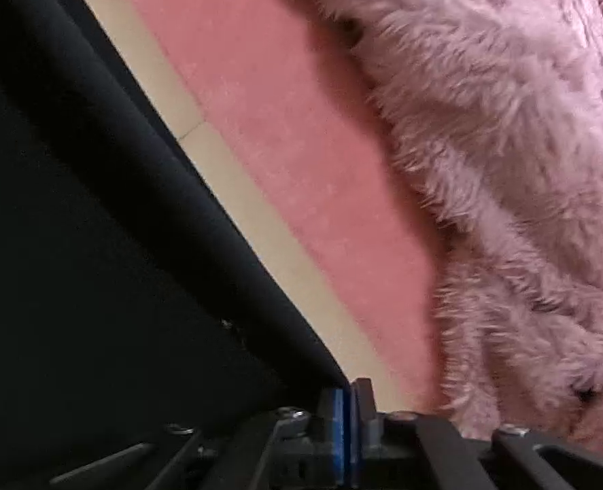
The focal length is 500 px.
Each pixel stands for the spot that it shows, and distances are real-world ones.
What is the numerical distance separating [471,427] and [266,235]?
0.134m

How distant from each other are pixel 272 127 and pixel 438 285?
0.378 ft

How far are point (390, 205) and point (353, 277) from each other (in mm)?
42

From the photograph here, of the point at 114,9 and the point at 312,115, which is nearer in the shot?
the point at 114,9

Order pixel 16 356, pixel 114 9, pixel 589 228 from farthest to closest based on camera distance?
pixel 589 228 > pixel 114 9 > pixel 16 356

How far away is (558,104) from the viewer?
194 mm

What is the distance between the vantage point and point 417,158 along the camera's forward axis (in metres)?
0.214

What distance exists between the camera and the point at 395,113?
0.679ft

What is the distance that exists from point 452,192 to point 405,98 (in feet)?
0.152

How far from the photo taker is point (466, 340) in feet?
0.744

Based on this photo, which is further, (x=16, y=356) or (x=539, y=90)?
(x=539, y=90)

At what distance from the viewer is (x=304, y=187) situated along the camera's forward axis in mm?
215

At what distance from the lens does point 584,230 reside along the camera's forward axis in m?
0.199

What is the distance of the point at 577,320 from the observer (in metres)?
0.210

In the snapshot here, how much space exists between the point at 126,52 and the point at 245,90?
0.053m

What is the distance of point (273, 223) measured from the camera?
0.665 ft

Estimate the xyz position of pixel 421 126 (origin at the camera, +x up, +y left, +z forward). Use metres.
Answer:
(0.050, -0.049, 0.205)

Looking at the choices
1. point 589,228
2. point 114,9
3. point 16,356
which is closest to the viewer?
point 16,356

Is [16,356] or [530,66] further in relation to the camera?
[530,66]

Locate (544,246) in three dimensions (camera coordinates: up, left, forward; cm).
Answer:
(0.0, -10.7, 20.6)

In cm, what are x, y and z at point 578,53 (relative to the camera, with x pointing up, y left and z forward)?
(10.0, -13.7, 21.7)

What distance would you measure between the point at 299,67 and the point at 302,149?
39 millimetres

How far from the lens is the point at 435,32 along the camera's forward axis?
0.184 metres
